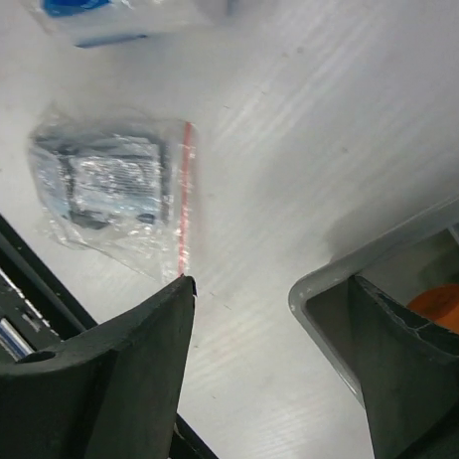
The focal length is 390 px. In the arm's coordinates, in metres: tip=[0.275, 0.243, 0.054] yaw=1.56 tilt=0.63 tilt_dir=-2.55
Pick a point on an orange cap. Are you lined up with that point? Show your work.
Orange cap: pixel (448, 305)
Spot straight below the gripper: (306, 242)
Error right in the picture ≈ 0.065 m
Error up in the picture ≈ -0.007 m
Picture right, in the arm's axes = (cos(yaw), sin(yaw)) = (cos(1.56), sin(1.56)) = (0.011, 1.000)
Picture up, in the arm's axes = (-sin(yaw), cos(yaw)) = (-1.000, 0.011)
Move = error right · picture right + error up · picture up = 0.065 · (0.011, 1.000) + (-0.007) · (-1.000, 0.011) = (0.008, 0.065) m
Goal = tip + move = (0.275, 0.243) + (0.008, 0.065) = (0.283, 0.308) m
Length of the move = √(0.008² + 0.065²) = 0.065 m
Lined up (within 0.02 m)? 0.065 ≥ 0.02, so no
